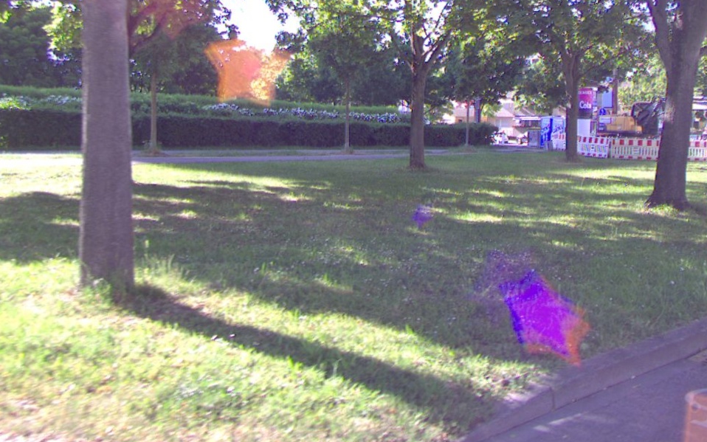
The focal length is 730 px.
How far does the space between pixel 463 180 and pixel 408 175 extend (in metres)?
1.68

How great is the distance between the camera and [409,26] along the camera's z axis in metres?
19.9

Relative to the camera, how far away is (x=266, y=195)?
13.4 metres

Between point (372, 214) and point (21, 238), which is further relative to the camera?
point (372, 214)

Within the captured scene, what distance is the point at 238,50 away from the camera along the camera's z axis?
162 ft

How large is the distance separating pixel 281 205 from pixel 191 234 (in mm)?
3265

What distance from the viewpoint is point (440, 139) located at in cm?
4439

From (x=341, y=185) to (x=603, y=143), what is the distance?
26.4 m

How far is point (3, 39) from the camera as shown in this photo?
125ft

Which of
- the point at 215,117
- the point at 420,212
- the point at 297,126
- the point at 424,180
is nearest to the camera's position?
the point at 420,212

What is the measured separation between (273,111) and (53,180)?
2529cm

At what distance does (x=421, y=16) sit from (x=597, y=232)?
9881mm

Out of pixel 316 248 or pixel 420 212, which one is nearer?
pixel 316 248

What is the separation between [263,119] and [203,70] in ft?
51.8

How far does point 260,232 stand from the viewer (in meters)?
9.13

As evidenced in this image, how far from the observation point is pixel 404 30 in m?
20.1

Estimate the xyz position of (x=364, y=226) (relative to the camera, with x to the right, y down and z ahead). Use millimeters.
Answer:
(131, 61, 9669)

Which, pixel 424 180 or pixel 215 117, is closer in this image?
pixel 424 180

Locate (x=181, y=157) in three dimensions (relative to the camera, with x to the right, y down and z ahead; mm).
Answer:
(-5517, -1944, 23169)

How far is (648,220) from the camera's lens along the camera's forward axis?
11.0 meters

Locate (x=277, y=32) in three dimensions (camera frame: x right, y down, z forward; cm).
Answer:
(-241, -575, 2266)

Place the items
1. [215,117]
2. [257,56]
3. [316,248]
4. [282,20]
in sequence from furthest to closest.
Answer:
1. [257,56]
2. [215,117]
3. [282,20]
4. [316,248]

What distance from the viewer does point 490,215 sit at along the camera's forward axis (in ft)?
38.0
